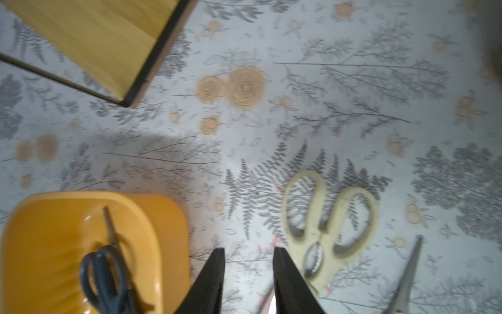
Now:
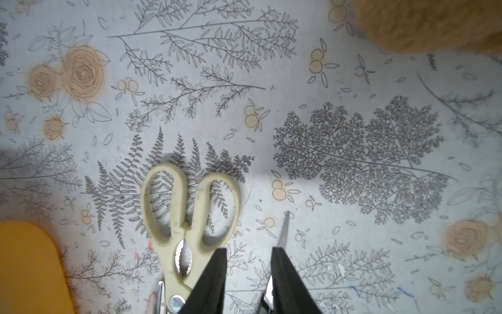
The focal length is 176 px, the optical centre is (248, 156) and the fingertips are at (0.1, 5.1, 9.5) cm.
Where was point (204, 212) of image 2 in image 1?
[342, 220]
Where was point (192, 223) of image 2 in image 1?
[329, 228]
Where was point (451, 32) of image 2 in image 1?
out of view
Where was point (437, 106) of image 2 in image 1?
out of view
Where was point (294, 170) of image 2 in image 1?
[432, 197]
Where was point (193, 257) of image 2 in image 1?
[323, 261]
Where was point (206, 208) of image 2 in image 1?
[343, 217]
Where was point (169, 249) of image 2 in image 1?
[302, 248]
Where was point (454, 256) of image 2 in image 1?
out of view
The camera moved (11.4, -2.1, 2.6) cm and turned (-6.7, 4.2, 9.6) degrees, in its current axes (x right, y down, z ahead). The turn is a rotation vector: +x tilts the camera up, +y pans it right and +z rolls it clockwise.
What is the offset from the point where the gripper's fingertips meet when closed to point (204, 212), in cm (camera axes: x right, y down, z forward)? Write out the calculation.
Same point in image 1: (342, 220)
Lens distortion: small
Corrected for the turn = (342, 220) rotated by (6.7, -4.2, -9.6) degrees = (331, 182)
Shift in x = 331 - 204 = 127 px
Pixels from centre = 331 - 248 = 83 px
Depth = (focal length × move right - pixels from centre × move ahead) / shift = (176 × 11.4 - 83 × 2.6) / 127 = (2006.4 - 215.8) / 127 = 1790.6 / 127 = 14.1 cm
Right of the camera ≈ -3.5 cm
Down from the camera ≈ 4.1 cm
From the fingertips = (right, down, depth) - fingertips = (-3.5, 4.1, 14.1) - (0.1, 5.1, 9.5) = (-3.6, -1.0, 4.6) cm
Between the fingers? no
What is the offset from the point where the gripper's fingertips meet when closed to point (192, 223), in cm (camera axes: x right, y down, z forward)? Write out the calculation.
Same point in image 1: (329, 228)
Lens distortion: small
Corrected for the turn = (329, 228) rotated by (6.7, -4.2, -9.6) degrees = (320, 191)
Shift in x = 320 - 192 = 128 px
Pixels from centre = 320 - 248 = 72 px
Depth = (focal length × move right - pixels from centre × move ahead) / shift = (176 × 11.4 - 72 × 2.6) / 128 = (2006.4 - 187.2) / 128 = 1819.2 / 128 = 14.2 cm
Right of the camera ≈ -4.6 cm
Down from the camera ≈ 5.0 cm
From the fingertips = (right, down, depth) - fingertips = (-4.6, 5.0, 14.2) - (0.1, 5.1, 9.5) = (-4.7, -0.1, 4.7) cm
Between the fingers? no
